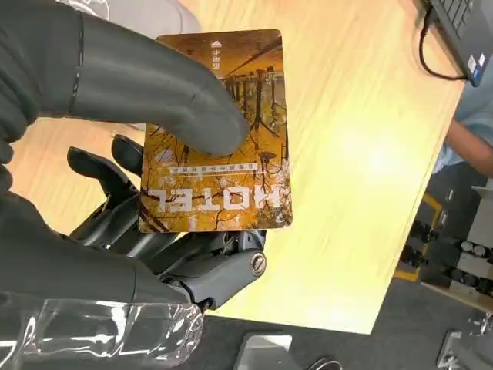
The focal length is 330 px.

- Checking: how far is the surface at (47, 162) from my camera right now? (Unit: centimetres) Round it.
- Roughly 21 cm from the viewpoint.
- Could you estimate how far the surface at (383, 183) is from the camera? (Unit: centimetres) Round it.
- I'd estimate 46 cm.
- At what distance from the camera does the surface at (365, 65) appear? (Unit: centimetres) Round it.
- 38 cm from the camera.
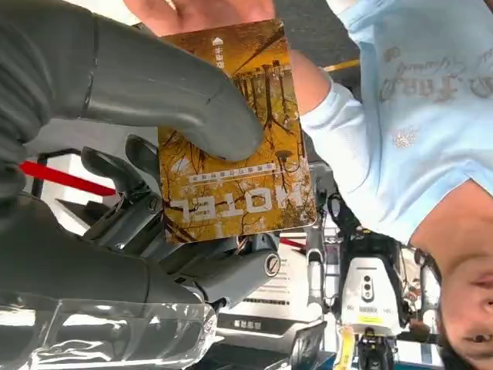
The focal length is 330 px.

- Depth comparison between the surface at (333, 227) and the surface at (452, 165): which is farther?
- Probably the surface at (333, 227).
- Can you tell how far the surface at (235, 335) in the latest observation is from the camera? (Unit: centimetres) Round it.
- Somewhere near 746 cm.
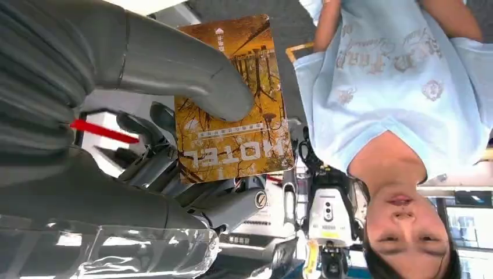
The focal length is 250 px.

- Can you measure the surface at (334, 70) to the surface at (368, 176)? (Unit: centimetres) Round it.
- Looks like 28 cm.
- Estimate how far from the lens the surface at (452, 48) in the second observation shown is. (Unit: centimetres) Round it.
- Around 59 cm.
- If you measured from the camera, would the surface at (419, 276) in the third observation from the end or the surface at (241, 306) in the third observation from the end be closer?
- It's the surface at (241, 306) in the third observation from the end.
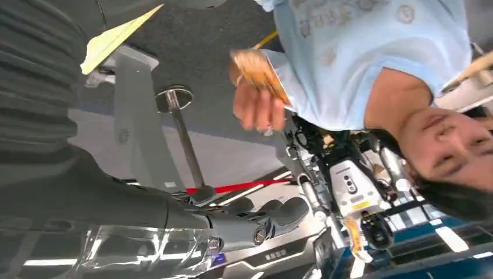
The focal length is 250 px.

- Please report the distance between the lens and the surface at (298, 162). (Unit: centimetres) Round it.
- That's 194 cm.
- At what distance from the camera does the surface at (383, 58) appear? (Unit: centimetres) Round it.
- 58 cm, roughly.
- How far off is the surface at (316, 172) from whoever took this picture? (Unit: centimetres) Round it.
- I'd say 186 cm.
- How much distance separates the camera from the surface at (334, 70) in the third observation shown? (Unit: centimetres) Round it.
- Somewhere near 64 cm.
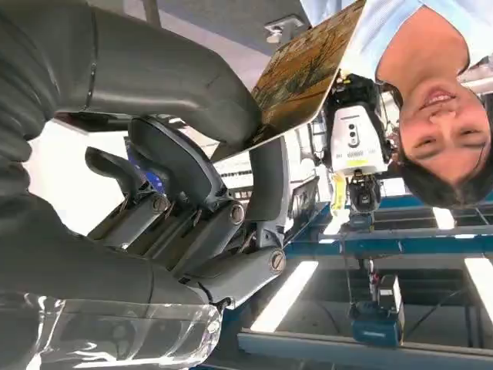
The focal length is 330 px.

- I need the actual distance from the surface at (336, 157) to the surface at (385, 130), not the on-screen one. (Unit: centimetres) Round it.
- Looks like 30 cm.
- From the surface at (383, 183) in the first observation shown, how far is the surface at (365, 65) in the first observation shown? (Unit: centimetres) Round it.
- About 16 cm, straight-line.
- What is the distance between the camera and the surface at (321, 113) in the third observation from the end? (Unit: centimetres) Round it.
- I'd say 65 cm.
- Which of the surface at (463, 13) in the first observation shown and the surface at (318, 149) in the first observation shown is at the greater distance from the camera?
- The surface at (463, 13) in the first observation shown is deeper.
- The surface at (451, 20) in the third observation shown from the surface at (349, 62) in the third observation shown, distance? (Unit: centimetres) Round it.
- Straight line: 23 cm.
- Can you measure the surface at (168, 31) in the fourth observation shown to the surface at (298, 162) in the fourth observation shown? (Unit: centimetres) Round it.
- approx 128 cm
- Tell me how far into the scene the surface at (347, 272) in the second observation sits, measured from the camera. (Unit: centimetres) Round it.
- Roughly 171 cm.
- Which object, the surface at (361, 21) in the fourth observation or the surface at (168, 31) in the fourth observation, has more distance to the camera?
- Farther: the surface at (168, 31) in the fourth observation
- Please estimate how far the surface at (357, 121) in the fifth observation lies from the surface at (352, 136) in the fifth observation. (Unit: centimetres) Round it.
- Approximately 8 cm.
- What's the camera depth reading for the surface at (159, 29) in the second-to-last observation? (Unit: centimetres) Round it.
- Roughly 149 cm from the viewpoint.
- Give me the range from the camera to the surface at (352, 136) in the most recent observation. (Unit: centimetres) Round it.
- Around 179 cm.
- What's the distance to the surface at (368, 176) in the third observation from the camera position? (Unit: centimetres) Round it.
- About 59 cm.
